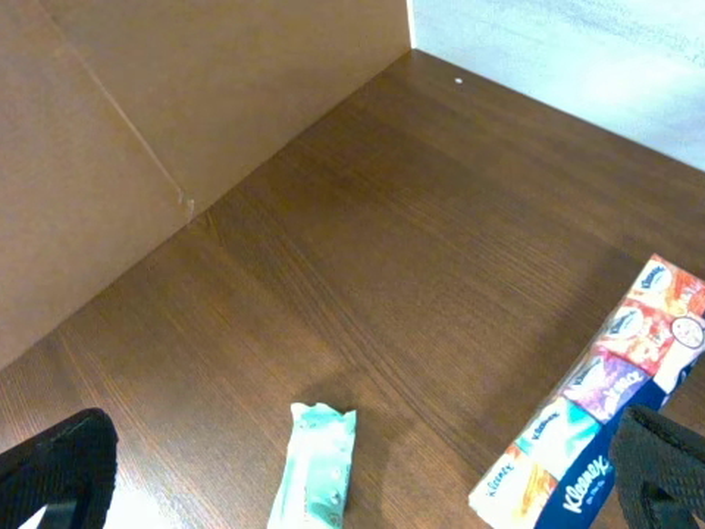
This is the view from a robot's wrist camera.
(1) Please tell me the depth of the surface at (112, 169) as seen from the camera. I need it in cm. Leave out the unit.
Solution: 52.2
(2) Range to the surface at (66, 113), in cm? Leave out the unit.
Solution: 46.1
(3) What distance is the surface at (431, 278) from the camera at, in cm? Leave out the unit.
Solution: 50.8
(4) what depth is the surface at (251, 457) at
I need it in cm. Leave out the unit.
Solution: 44.5
(5) Give the depth of the surface at (601, 78) relative to the camera. I need it in cm. Leave out the unit.
Solution: 53.0
(6) Checking: how far is the surface at (18, 199) from my camera right now, in cm? Leave out the unit.
Solution: 47.4
(7) What distance is the surface at (262, 447) from the camera at, in cm? Leave out the unit.
Solution: 44.8
